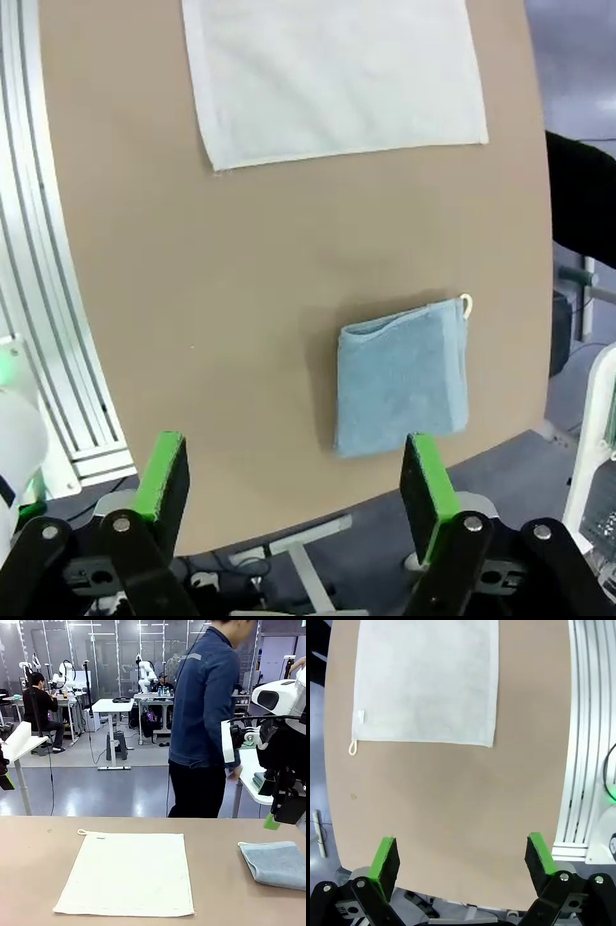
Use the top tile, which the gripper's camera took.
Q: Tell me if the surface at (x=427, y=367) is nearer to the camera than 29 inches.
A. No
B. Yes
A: B
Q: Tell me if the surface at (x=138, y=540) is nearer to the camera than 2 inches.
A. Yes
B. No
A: B
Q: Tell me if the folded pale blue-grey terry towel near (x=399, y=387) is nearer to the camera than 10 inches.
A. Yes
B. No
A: B
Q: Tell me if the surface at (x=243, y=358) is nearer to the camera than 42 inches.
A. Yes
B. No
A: A
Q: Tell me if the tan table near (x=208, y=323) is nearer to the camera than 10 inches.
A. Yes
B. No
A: B
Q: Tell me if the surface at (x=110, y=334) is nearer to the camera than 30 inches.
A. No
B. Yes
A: B
